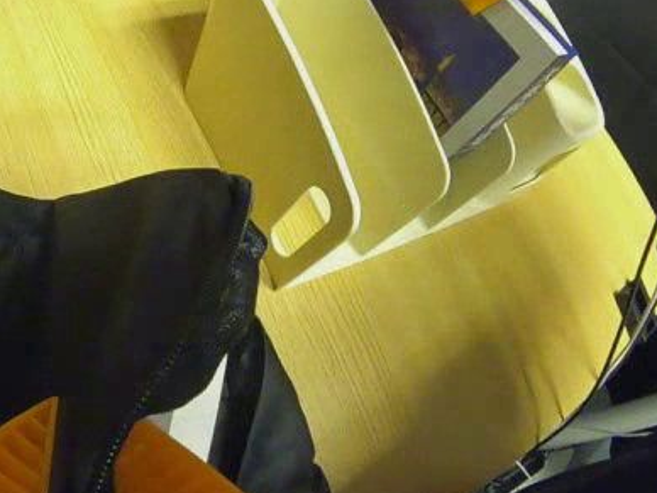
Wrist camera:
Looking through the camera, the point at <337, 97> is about 43.9 centimeters away.
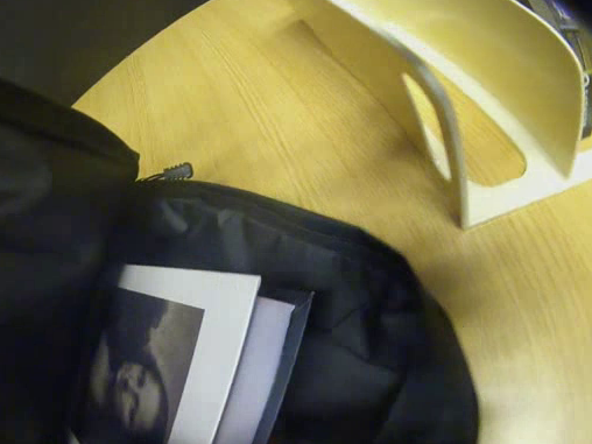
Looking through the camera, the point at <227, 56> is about 38.3 centimeters away.
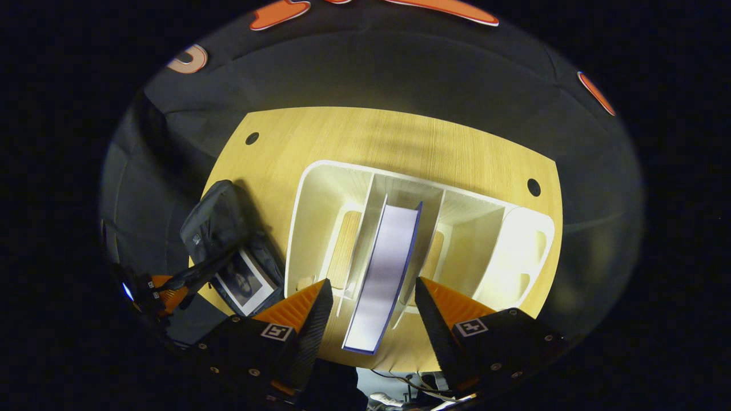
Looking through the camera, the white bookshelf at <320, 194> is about 26.0 centimeters away.
